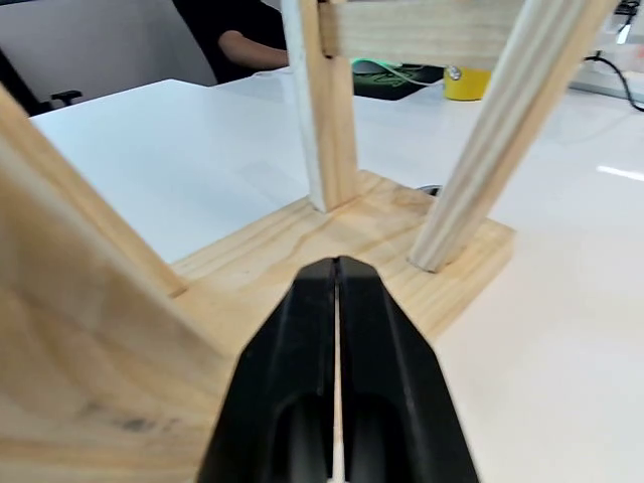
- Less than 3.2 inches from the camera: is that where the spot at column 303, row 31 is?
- no
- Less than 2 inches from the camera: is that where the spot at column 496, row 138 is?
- no
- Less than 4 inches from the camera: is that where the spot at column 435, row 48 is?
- no
